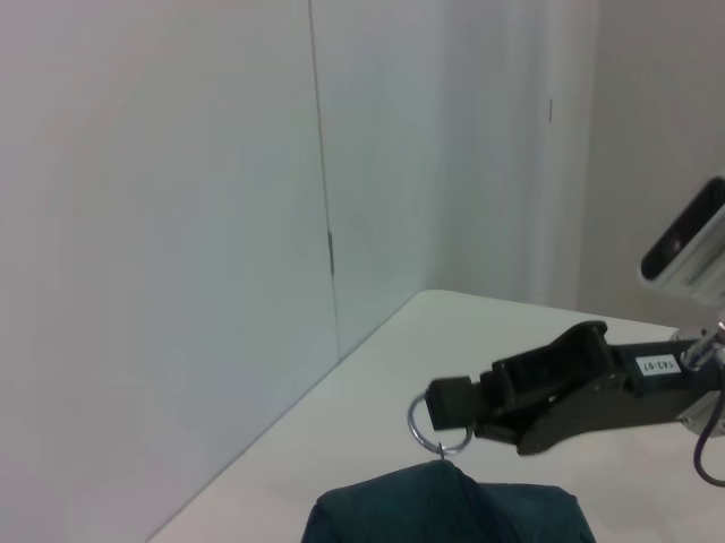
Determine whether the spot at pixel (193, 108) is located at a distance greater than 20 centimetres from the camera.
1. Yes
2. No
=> 1.
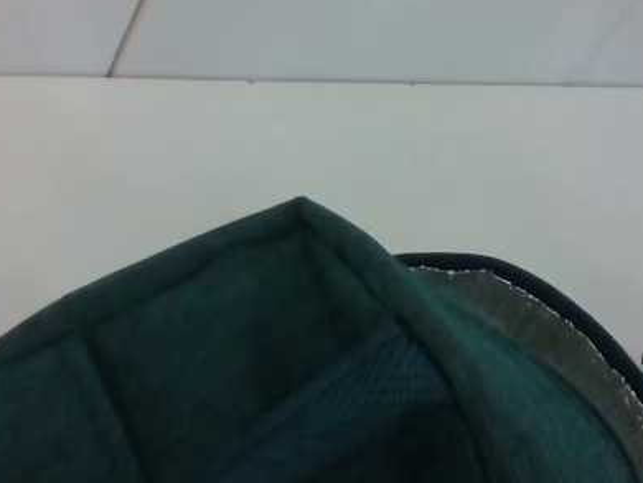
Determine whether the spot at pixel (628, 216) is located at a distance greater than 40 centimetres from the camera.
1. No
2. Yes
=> 2.
